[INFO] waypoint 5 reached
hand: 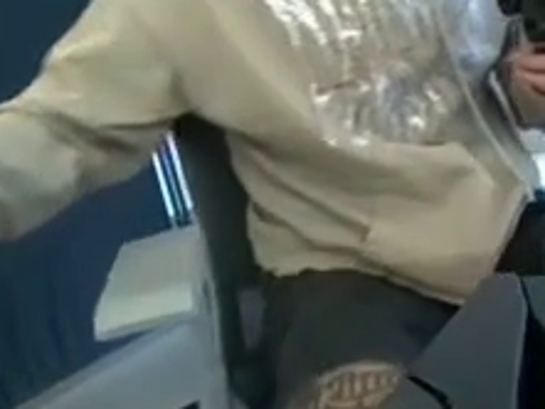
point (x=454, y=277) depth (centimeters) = 67.3
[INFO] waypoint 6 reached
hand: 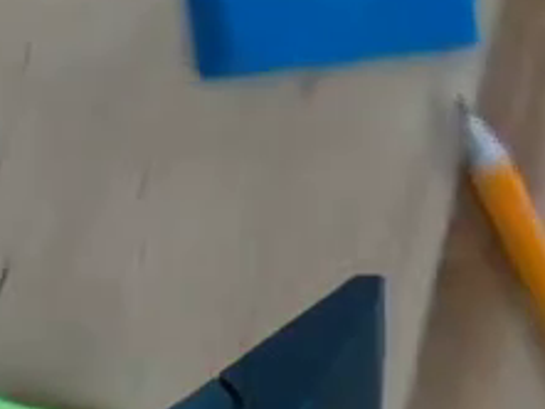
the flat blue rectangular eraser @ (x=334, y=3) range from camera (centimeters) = 13.6
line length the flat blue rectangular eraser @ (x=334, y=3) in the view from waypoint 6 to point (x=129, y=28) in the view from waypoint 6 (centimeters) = 3.5
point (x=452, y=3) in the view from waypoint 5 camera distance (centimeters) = 65.7
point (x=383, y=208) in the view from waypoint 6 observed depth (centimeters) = 14.5
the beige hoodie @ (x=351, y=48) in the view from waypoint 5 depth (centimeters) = 65.4
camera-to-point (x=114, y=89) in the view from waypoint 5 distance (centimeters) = 66.6
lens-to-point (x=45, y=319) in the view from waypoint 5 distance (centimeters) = 181.5
